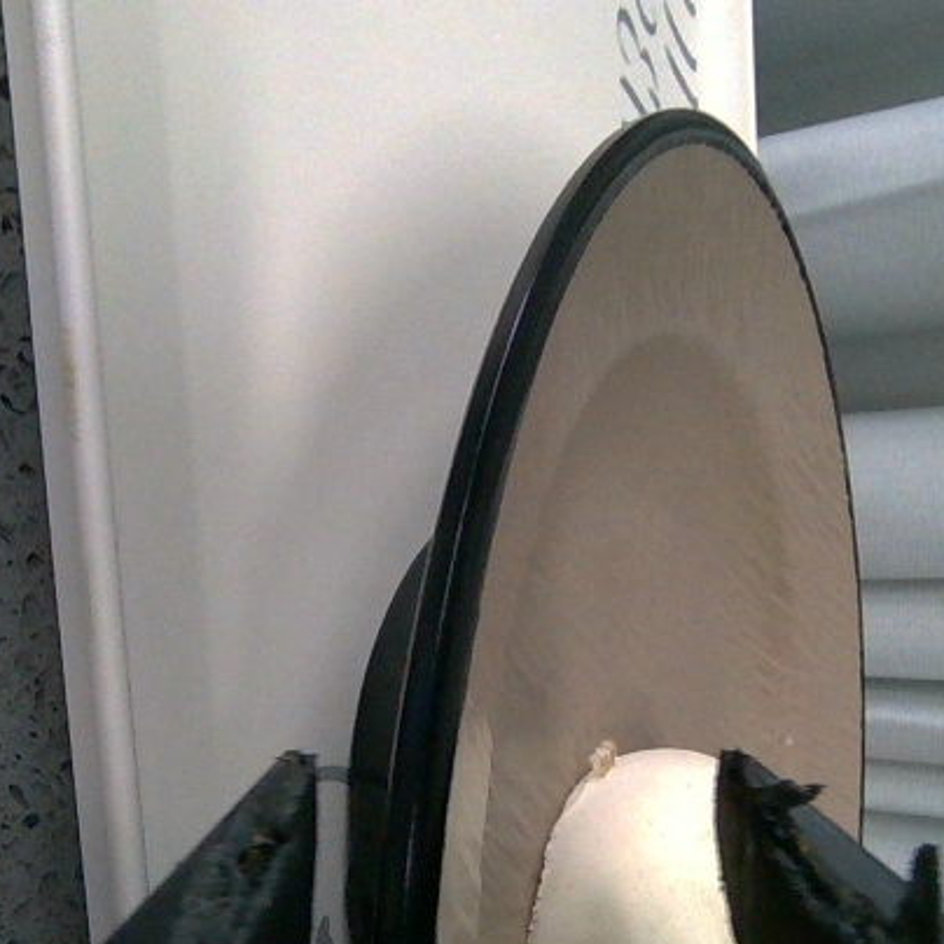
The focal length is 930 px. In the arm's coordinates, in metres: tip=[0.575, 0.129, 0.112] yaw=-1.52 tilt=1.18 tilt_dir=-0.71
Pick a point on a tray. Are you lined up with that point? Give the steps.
Tray: at (262, 351)
Where the gripper would land if lowered vertically: (219, 773)
Error right in the picture ≈ 0.001 m
Error up in the picture ≈ 0.059 m
Picture right, in the arm's axes = (cos(yaw), sin(yaw)) = (cos(-1.52), sin(-1.52)) = (0.051, -0.999)
Picture up, in the arm's axes = (-sin(yaw), cos(yaw)) = (0.999, 0.051)
Move = error right * picture right + error up * picture up = 0.001 * (0.051, -0.999) + 0.059 * (0.999, 0.051) = (0.059, 0.002) m
Goal = tip + move = (0.575, 0.129) + (0.059, 0.002) = (0.634, 0.131) m
Length of the move = sqrt(0.059^2 + 0.002^2) = 0.059 m
Lined up (within 0.02 m)? 0.059 >= 0.02, so no
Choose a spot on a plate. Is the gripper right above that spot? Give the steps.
Plate: at (685, 536)
Where the gripper would land if lowered vertically: (219, 773)
Error right in the picture ≈ 0.104 m
Error up in the picture ≈ 0.052 m
Picture right, in the arm's axes = (cos(yaw), sin(yaw)) = (cos(-1.52), sin(-1.52)) = (0.051, -0.999)
Picture up, in the arm's axes = (-sin(yaw), cos(yaw)) = (0.999, 0.051)
Move = error right * picture right + error up * picture up = 0.104 * (0.051, -0.999) + 0.052 * (0.999, 0.051) = (0.057, -0.101) m
Goal = tip + move = (0.575, 0.129) + (0.057, -0.101) = (0.632, 0.028) m
Length of the move = sqrt(0.057^2 + (-0.101)^2) = 0.116 m
Lined up (within 0.02 m)? 0.116 >= 0.02, so no
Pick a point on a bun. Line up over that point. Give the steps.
Bun: at (646, 924)
Where the gripper would land if lowered vertically: (219, 773)
Error right in the picture ≈ 0.047 m
Error up in the picture ≈ -0.020 m
Picture right, in the arm's axes = (cos(yaw), sin(yaw)) = (cos(-1.52), sin(-1.52)) = (0.051, -0.999)
Picture up, in the arm's axes = (-sin(yaw), cos(yaw)) = (0.999, 0.051)
Move = error right * picture right + error up * picture up = 0.047 * (0.051, -0.999) + (-0.020) * (0.999, 0.051) = (-0.018, -0.048) m
Goal = tip + move = (0.575, 0.129) + (-0.018, -0.048) = (0.557, 0.081) m
Length of the move = sqrt((-0.018)^2 + (-0.048)^2) = 0.051 m
Lined up before moving (within 0.02 m)? 0.051 >= 0.02, so no
